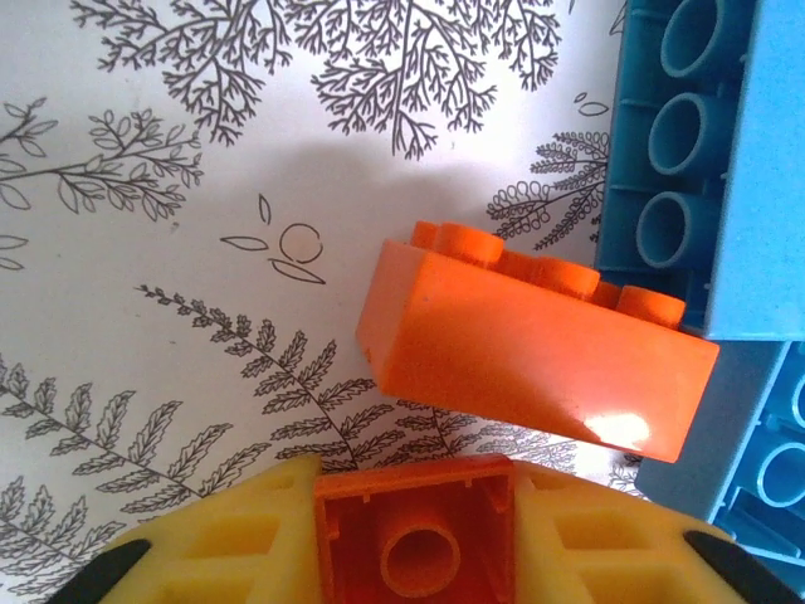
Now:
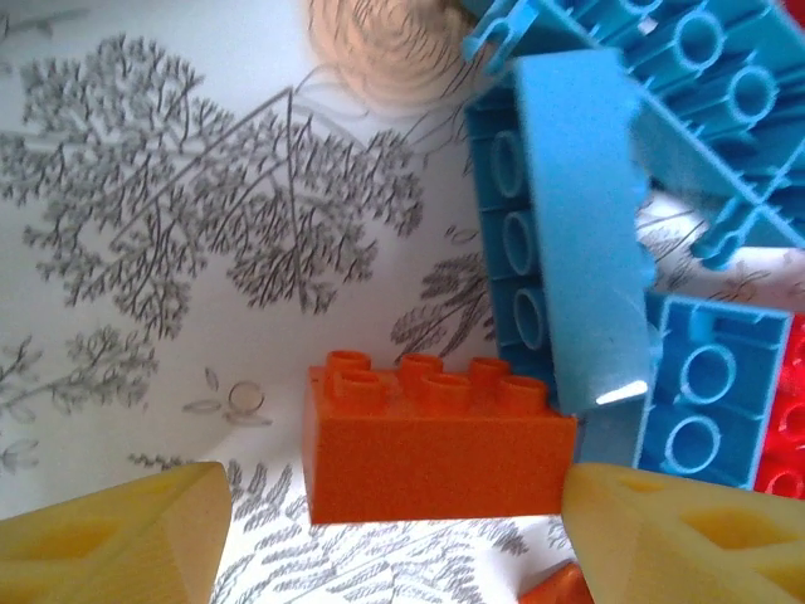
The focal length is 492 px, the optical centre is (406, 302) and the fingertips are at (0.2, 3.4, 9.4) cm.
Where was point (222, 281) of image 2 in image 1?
[304, 87]
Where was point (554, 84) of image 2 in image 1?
out of view
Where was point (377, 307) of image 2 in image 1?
[480, 169]
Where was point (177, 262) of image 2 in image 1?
[254, 48]
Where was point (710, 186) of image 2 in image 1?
out of view
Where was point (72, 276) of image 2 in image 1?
[115, 30]
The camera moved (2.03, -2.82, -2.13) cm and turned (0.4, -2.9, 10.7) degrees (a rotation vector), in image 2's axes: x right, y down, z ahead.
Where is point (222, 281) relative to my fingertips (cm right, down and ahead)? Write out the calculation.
Match in image 1: (304, 87)
Lens distortion: small
Corrected for the turn = (304, 87) rotated by (-0.4, 2.9, -10.7) degrees = (293, 113)
Disparity in y = 113 − 281 = -168 px
Pixels from centre = 113 − 302 = -189 px
Depth = (focal length × move down − pixels from centre × move ahead) / disparity = (492 × (-2.82) − (-189) × (-2.13)) / (-168) = (-1387.44 − 402.57) / (-168) = -1790.01 / (-168) = 10.7 cm
Right of the camera = (x − centre x) × depth / focal length = (222 − 406) × 10.7 / 492 = -4.0 cm
Down from the camera = (y − centre y) × depth / focal length = (281 − 302) × 10.7 / 492 = -0.5 cm
From the fingertips = (right, down, depth) − fingertips = (-4.0, -0.5, 10.7) − (0.2, 3.4, 9.4) = (-4.2, -3.9, 1.3) cm
Is that point where the fingertips would close? no
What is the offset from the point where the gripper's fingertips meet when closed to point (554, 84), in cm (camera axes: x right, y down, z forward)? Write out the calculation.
Match in image 1: out of view, so can't triangulate
Estimated depth ≈ 8.2 cm
Right of the camera = (x − centre x) × depth / focal length = (554 − 406) × 8.2 / 492 = 2.5 cm
Down from the camera = (y − centre y) × depth / focal length = (84 − 302) × 8.2 / 492 = -3.6 cm
From the fingertips = (right, down, depth) − fingertips = (2.5, -3.6, 8.2) − (0.2, 3.4, 9.4) = (2.3, -7.0, -1.2) cm
Is that point where the fingertips would close? no
